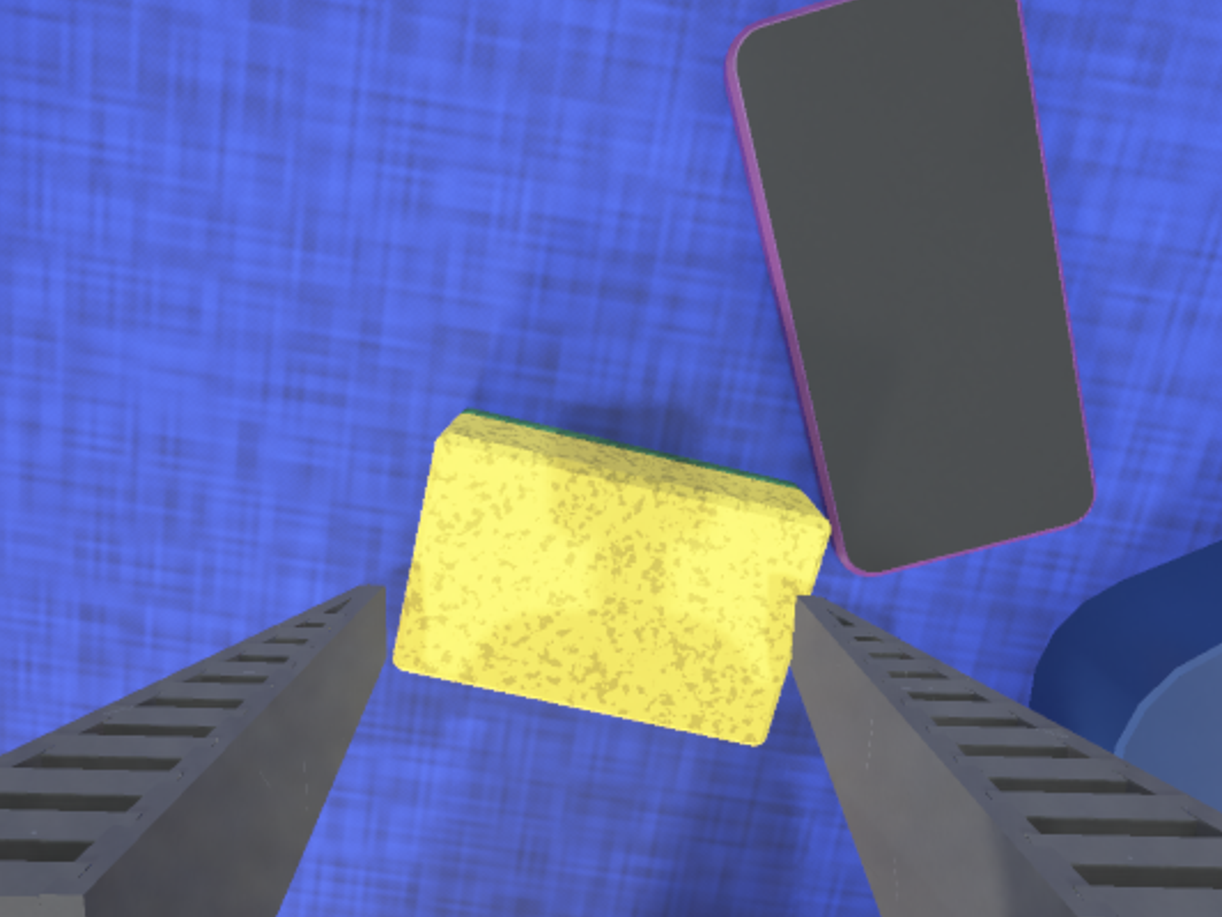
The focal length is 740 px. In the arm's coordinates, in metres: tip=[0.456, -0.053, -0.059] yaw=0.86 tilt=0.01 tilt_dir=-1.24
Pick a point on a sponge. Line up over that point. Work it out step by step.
Sponge: pixel (607, 578)
Where the gripper would land: (592, 556)
Gap right in the picture ≈ 0.004 m
Gap up in the picture ≈ -0.006 m
Picture right, in the arm's axes = (cos(yaw), sin(yaw)) = (cos(0.86), sin(0.86)) = (0.652, 0.758)
Picture up, in the arm's axes = (-sin(yaw), cos(yaw)) = (-0.758, 0.652)
Move = gap right · picture right + gap up · picture up = 0.004 · (0.652, 0.758) + (-0.006) · (-0.758, 0.652) = (0.007, -0.001) m
New position = tip + move = (0.456, -0.053) + (0.007, -0.001) = (0.463, -0.054) m
Length of the move = √(0.007² + (-0.001)²) = 0.007 m
Lined up before moving (within 0.02 m)? 0.007 < 0.02, so yes
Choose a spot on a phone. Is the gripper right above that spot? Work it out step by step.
Phone: pixel (917, 265)
Where the gripper would land: (592, 556)
Gap right in the picture ≈ 0.078 m
Gap up in the picture ≈ 0.069 m
Picture right, in the arm's axes = (cos(yaw), sin(yaw)) = (cos(0.86), sin(0.86)) = (0.652, 0.758)
Picture up, in the arm's axes = (-sin(yaw), cos(yaw)) = (-0.758, 0.652)
Move = gap right · picture right + gap up · picture up = 0.078 · (0.652, 0.758) + 0.069 · (-0.758, 0.652) = (-0.001, 0.104) m
New position = tip + move = (0.456, -0.053) + (-0.001, 0.104) = (0.455, 0.051) m
Length of the move = √((-0.001)² + 0.104²) = 0.104 m
Lined up (within 0.02 m)? 0.104 ≥ 0.02, so no
